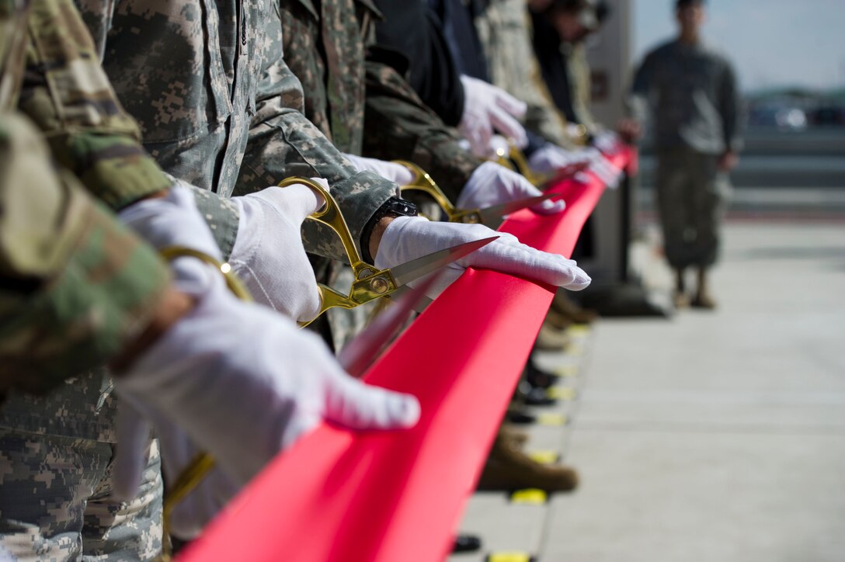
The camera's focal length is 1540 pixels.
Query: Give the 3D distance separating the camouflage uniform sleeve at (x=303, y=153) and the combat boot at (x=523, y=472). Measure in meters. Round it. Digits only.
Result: 1.27
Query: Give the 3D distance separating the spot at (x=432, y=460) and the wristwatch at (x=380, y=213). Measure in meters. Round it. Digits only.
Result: 0.47
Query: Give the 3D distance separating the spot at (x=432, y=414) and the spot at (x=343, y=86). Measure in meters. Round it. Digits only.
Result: 0.75
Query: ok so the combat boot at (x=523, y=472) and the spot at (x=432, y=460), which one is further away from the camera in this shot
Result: combat boot at (x=523, y=472)
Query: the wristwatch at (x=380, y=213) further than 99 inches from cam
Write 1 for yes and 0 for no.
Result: 0
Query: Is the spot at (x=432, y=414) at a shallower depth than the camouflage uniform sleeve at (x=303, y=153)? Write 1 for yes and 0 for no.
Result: 1
